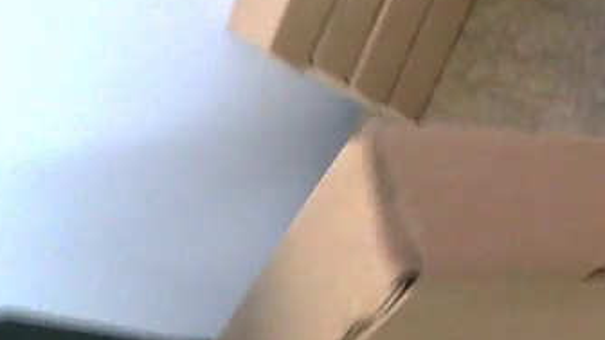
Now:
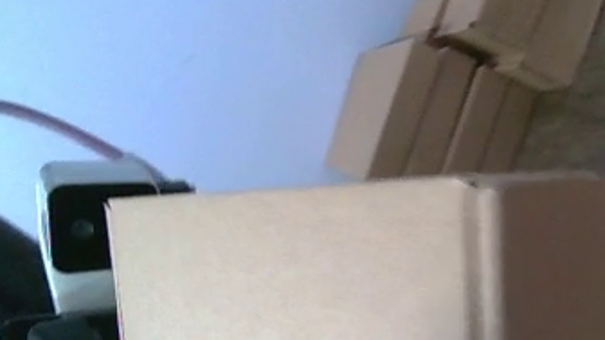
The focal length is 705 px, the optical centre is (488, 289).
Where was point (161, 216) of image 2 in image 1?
moved
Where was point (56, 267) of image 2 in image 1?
out of view
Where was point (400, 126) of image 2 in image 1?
out of view
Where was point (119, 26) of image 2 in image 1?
out of view
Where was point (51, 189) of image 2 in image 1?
moved
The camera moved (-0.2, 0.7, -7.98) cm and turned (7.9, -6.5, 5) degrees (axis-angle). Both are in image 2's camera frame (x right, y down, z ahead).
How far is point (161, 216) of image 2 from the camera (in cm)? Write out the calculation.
In image 1: it moved, so can't triangulate
Depth by eye ≈ 21.1 cm
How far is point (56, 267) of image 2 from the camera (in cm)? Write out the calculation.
In image 1: out of view, so can't triangulate
Depth by eye ≈ 28.6 cm
